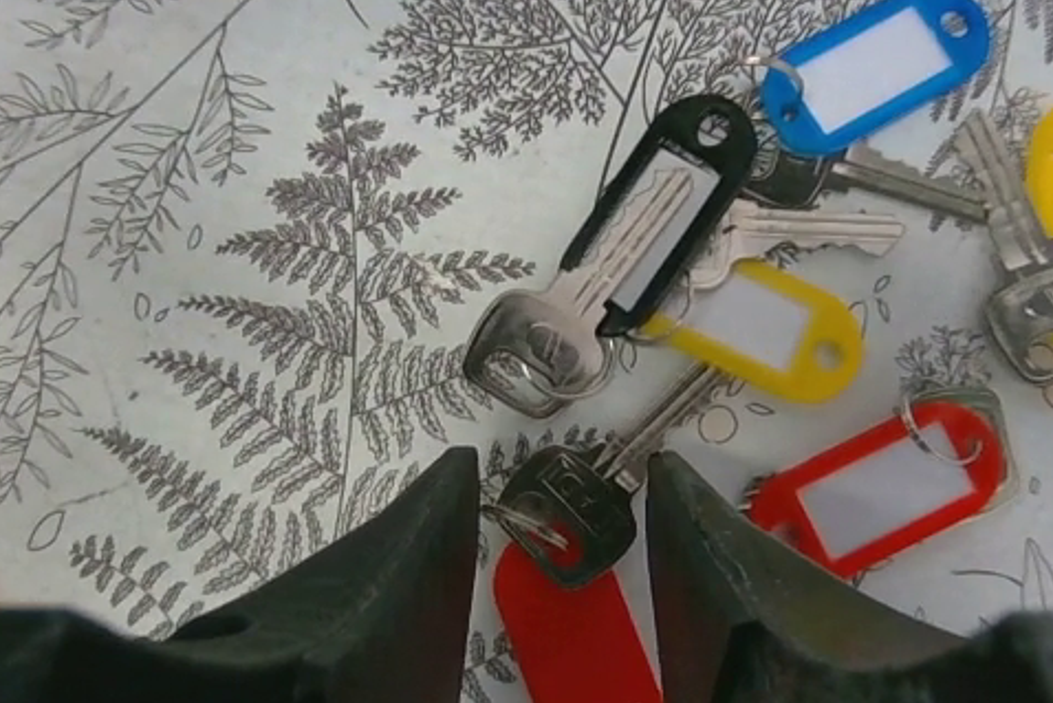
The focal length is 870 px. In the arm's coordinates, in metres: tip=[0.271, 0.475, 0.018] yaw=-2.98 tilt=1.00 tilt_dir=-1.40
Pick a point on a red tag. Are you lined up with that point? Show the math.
Red tag: at (580, 651)
Where the gripper would land if it went straight down: (562, 472)
Gap right in the picture ≈ 0.003 m
Gap up in the picture ≈ -0.033 m
Picture right, in the arm's axes = (cos(yaw), sin(yaw)) = (cos(-2.98), sin(-2.98)) = (-0.987, -0.161)
Picture up, in the arm's axes = (-sin(yaw), cos(yaw)) = (0.161, -0.987)
Move = gap right · picture right + gap up · picture up = 0.003 · (-0.987, -0.161) + (-0.033) · (0.161, -0.987) = (-0.008, 0.032) m
Goal = tip + move = (0.271, 0.475) + (-0.008, 0.032) = (0.263, 0.507) m
Length of the move = √((-0.008)² + 0.032²) = 0.033 m
Lined up (within 0.02 m)? 0.033 ≥ 0.02, so no
